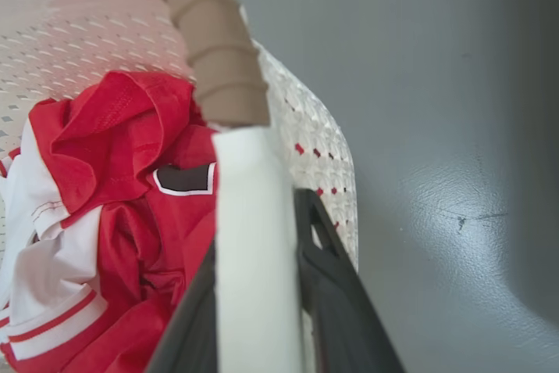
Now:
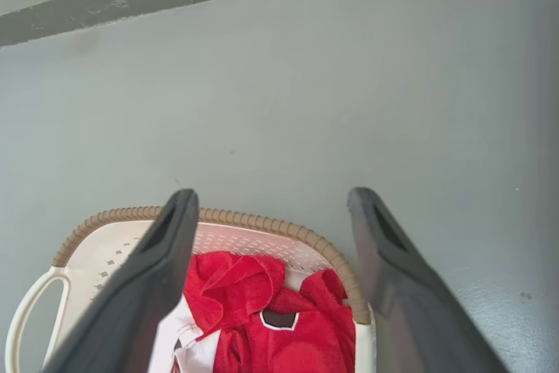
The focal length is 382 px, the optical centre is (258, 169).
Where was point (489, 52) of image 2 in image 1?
out of view
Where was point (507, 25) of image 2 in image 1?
out of view
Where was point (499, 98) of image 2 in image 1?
out of view
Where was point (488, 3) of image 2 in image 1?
out of view
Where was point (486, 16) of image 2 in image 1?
out of view
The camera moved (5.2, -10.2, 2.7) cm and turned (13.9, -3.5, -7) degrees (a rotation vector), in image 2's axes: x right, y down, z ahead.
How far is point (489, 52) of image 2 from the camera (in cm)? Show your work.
Same point in image 1: out of view, so can't triangulate
Estimated depth ≈ 41.1 cm
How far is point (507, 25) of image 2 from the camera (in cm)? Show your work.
Same point in image 1: out of view, so can't triangulate
Estimated depth ≈ 41.3 cm
